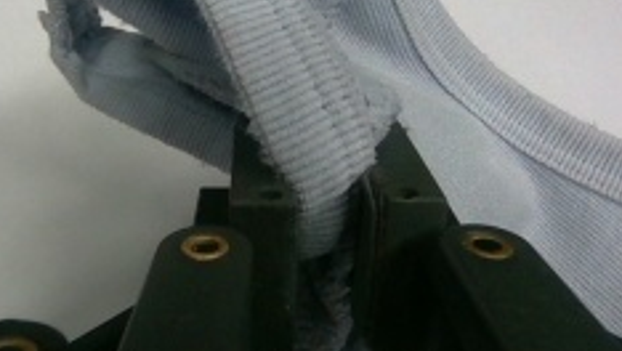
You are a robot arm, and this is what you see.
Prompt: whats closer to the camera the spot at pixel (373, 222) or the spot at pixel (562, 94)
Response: spot at pixel (373, 222)

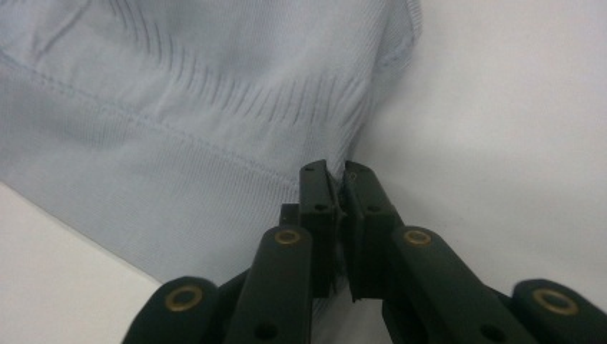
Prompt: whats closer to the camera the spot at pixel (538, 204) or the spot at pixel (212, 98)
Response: spot at pixel (538, 204)

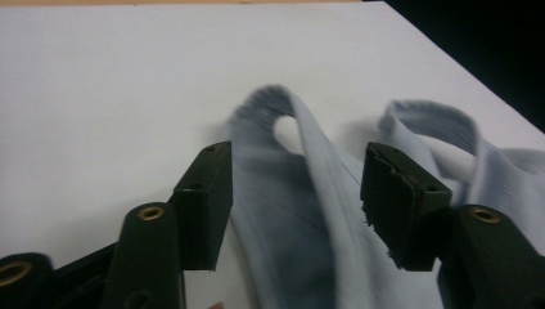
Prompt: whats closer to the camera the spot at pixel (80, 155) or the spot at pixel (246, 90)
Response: spot at pixel (80, 155)

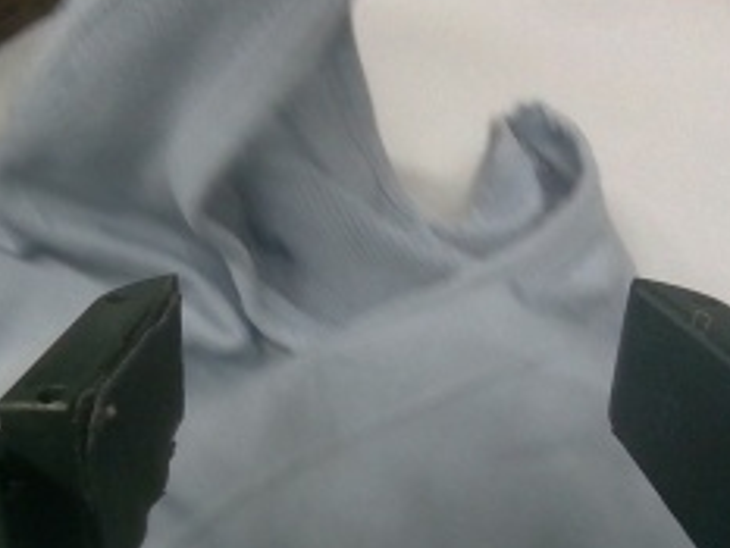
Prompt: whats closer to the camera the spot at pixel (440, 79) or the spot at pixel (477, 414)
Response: spot at pixel (477, 414)

